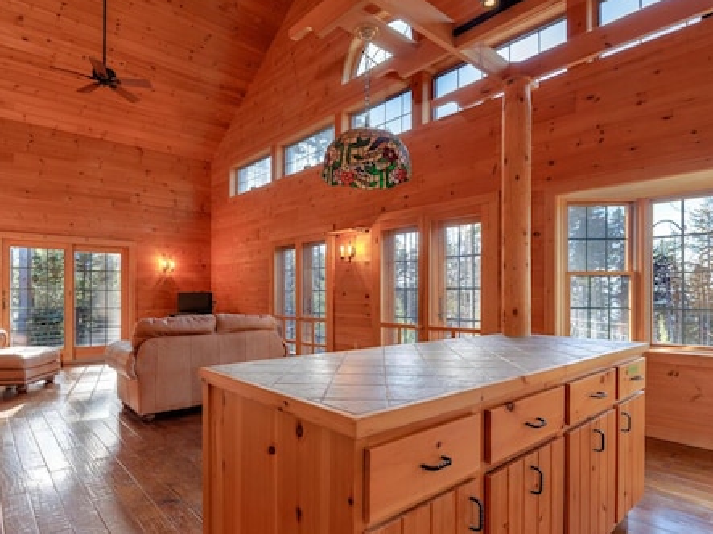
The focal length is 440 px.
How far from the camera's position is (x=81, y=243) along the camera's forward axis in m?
7.47

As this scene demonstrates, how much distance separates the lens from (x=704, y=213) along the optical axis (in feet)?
11.1

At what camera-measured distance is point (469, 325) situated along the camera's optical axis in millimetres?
4289

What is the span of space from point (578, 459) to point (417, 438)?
99cm

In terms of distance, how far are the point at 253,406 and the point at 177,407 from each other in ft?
10.5

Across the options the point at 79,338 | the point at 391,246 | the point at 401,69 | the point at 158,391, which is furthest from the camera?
the point at 79,338

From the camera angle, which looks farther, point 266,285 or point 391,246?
point 266,285

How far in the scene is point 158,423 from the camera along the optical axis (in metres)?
3.79

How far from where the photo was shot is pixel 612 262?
3.69 meters

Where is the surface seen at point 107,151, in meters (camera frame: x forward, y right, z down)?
(7.70, -4.28, -1.95)

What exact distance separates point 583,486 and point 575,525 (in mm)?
147

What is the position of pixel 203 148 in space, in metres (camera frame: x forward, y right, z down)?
(8.42, -2.87, -2.20)

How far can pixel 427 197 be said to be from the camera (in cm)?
466

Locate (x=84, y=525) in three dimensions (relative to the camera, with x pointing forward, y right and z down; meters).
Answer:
(2.12, -1.36, 1.30)

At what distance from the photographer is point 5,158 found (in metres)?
6.93

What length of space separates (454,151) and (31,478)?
4267 mm

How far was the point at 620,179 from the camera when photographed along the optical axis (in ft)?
11.0

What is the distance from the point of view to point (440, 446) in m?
1.08

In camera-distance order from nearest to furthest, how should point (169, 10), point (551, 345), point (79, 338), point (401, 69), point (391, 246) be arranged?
point (551, 345) < point (401, 69) < point (391, 246) < point (169, 10) < point (79, 338)

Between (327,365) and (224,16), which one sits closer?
(327,365)

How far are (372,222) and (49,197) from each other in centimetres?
561

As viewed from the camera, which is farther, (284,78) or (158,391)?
(284,78)

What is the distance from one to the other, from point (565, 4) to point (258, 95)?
197 inches
